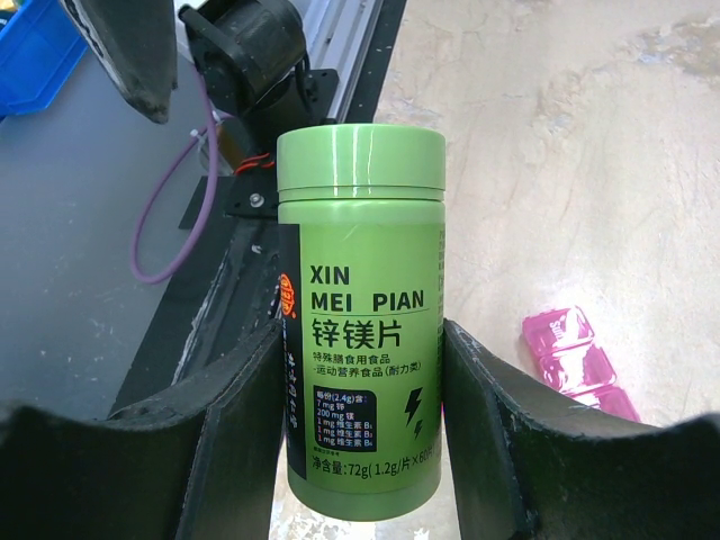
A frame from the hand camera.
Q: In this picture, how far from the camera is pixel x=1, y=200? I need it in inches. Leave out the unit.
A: 20.6
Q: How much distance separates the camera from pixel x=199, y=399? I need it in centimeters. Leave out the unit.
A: 8.2
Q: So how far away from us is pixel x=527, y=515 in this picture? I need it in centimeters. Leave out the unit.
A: 7.0
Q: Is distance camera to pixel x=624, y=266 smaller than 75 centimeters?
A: Yes
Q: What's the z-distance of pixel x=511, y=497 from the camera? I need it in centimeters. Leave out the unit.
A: 7.5
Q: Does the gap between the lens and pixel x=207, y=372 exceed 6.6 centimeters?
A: Yes
